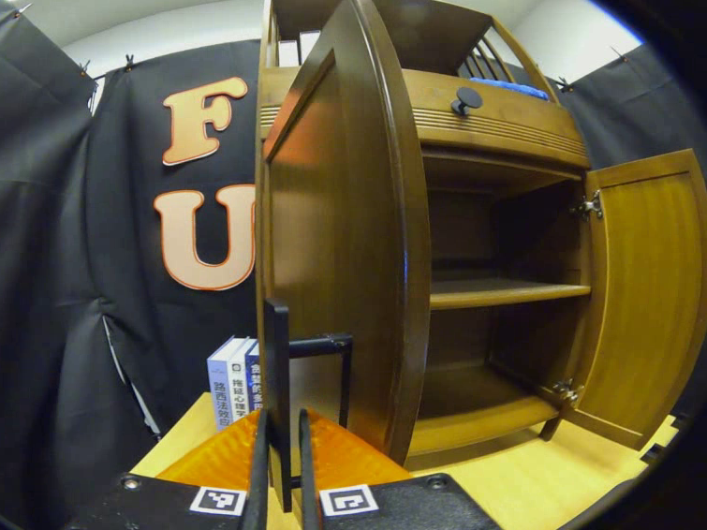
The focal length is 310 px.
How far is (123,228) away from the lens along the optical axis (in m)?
0.67

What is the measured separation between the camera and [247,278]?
748mm

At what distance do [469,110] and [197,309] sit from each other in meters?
0.83

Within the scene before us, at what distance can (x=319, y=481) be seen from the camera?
0.07 metres

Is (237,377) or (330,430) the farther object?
(237,377)

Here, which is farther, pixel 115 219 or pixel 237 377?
pixel 115 219

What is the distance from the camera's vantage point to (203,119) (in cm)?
68.2

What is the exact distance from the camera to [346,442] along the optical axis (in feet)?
0.34

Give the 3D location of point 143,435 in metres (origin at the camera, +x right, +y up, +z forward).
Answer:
(-0.642, -0.654, 0.647)

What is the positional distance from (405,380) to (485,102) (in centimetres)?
46.1

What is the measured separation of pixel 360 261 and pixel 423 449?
0.48 m

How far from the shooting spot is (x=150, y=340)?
2.387 ft

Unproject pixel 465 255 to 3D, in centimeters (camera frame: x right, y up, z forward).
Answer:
(28.5, 2.7, 72.0)

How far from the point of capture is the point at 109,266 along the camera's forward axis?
634 millimetres

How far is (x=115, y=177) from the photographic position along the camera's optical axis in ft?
2.10

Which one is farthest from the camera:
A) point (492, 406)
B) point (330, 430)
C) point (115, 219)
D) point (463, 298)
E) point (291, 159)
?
point (115, 219)

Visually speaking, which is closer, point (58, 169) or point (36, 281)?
point (36, 281)

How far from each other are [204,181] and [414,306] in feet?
2.51

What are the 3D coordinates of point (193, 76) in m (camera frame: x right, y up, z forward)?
(-0.464, 0.697, 0.673)

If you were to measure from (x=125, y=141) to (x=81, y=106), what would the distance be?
0.877 feet

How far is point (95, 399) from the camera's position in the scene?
51.7 cm

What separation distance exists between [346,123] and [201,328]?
79.9 cm

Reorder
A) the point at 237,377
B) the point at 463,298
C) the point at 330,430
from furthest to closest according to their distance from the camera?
the point at 237,377 > the point at 463,298 > the point at 330,430
